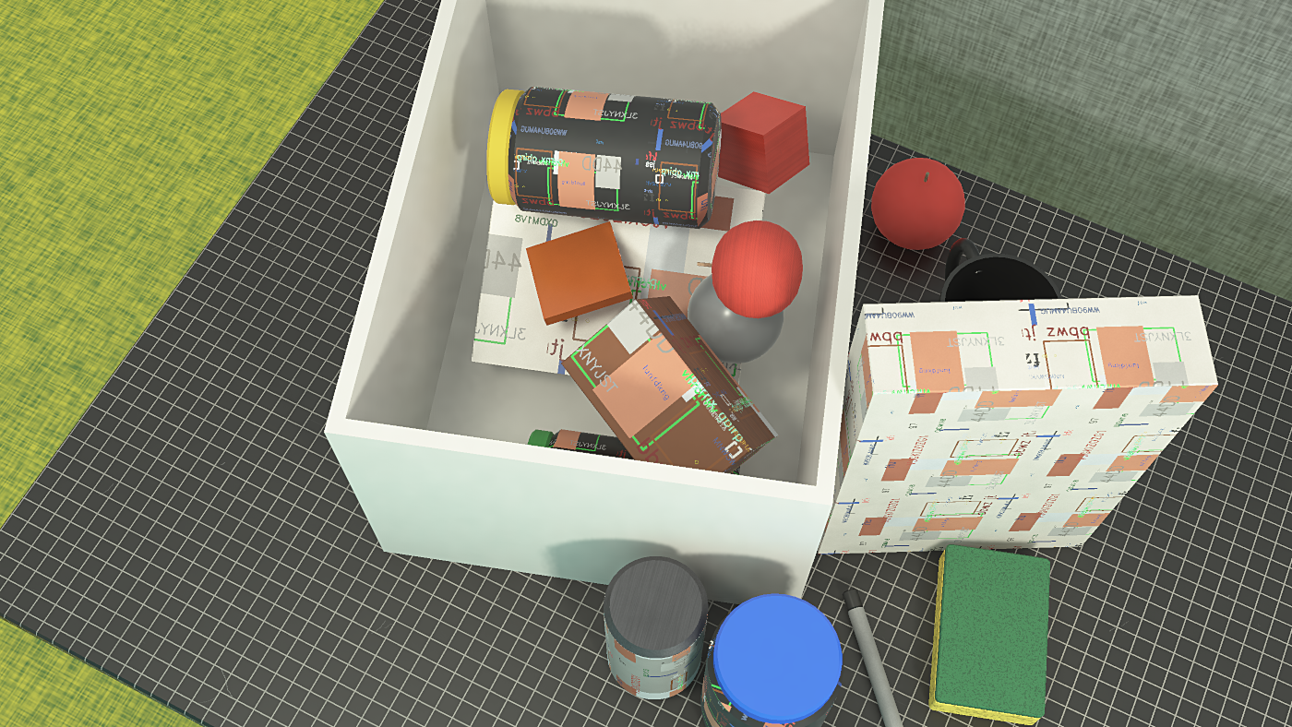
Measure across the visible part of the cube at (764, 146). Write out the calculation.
Actual size ~ 7.1 cm
Endpoints: (762, 191), (767, 95)
Size in pixels = sqrt((767 - 762)**2 + (191 - 95)**2) = 96 px
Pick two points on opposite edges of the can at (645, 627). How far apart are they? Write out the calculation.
Actual size ~ 6.3 cm
Endpoints: (604, 627), (705, 627)
Size in pixels = 705 - 604 = 101 px
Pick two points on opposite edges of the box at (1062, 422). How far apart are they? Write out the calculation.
Actual size ~ 20.2 cm
Endpoints: (840, 429), (1188, 419)
Size in pixels = sqrt((1188 - 840)**2 + (429 - 419)**2) = 348 px
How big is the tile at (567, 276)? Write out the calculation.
Actual size ~ 6.4 cm
Endpoints: (535, 287), (621, 259)
Size in pixels = sqrt((621 - 535)**2 + (287 - 259)**2) = 90 px
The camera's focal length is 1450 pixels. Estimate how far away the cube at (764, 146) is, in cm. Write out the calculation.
Distance from the camera = focal length * actual size / size in pixels = 1450 * 7.1 / 96 = 107.2 cm
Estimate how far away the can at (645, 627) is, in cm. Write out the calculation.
Distance from the camera = focal length * actual size / size in pixels = 1450 * 6.3 / 101 = 90.4 cm
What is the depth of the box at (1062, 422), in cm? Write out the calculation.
Distance from the camera = focal length * actual size / size in pixels = 1450 * 20.2 / 348 = 84.2 cm
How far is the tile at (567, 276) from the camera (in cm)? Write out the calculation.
Distance from the camera = focal length * actual size / size in pixels = 1450 * 6.4 / 90 = 103.1 cm
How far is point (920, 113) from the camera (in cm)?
152.5
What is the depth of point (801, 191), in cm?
118.2
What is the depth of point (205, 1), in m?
2.133
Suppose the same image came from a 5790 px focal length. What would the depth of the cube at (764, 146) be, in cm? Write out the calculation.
Distance from the camera = focal length * actual size / size in pixels = 5790 * 7.1 / 96 = 428.2 cm
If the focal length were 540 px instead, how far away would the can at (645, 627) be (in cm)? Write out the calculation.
Distance from the camera = focal length * actual size / size in pixels = 540 * 6.3 / 101 = 33.7 cm
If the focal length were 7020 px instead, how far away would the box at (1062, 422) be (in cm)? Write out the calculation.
Distance from the camera = focal length * actual size / size in pixels = 7020 * 20.2 / 348 = 407.5 cm
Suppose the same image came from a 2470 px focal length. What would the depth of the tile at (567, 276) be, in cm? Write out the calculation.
Distance from the camera = focal length * actual size / size in pixels = 2470 * 6.4 / 90 = 175.6 cm
